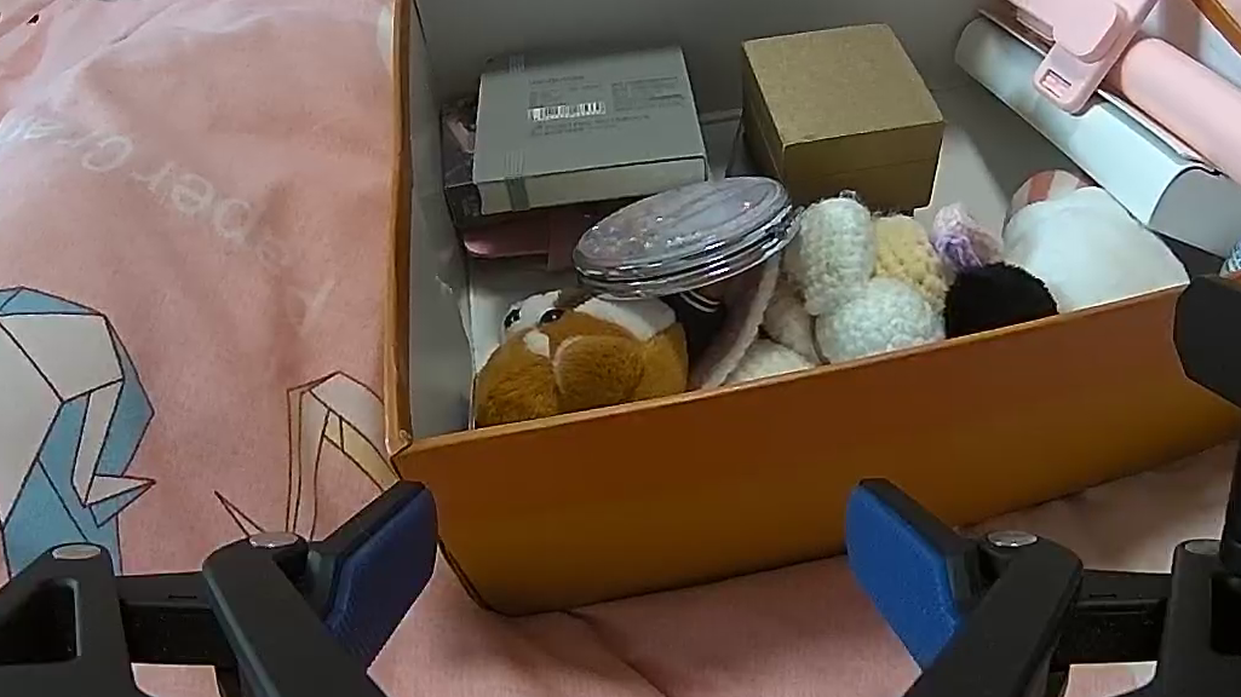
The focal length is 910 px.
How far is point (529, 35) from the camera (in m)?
0.354
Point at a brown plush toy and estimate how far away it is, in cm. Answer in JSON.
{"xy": [579, 351], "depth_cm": 24.4}
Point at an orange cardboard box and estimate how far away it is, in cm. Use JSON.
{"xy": [579, 510], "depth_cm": 21.9}
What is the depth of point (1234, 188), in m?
0.259
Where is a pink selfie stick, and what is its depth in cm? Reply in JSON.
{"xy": [1090, 29], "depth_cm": 29.5}
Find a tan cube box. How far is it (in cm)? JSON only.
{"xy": [840, 110], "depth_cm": 29.6}
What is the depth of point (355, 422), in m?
0.286
